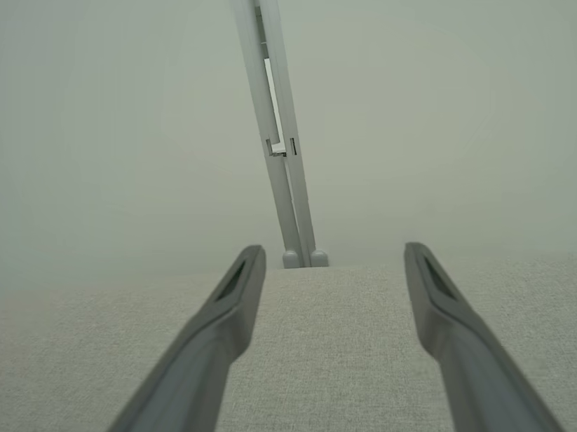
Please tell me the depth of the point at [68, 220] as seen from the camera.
917 mm
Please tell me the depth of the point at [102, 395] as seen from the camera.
324 mm
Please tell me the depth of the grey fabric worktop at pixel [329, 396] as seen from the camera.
273 mm
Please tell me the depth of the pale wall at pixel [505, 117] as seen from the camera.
618 mm
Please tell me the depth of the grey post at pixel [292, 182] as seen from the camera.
760 mm
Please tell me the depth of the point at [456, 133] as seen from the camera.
647 mm
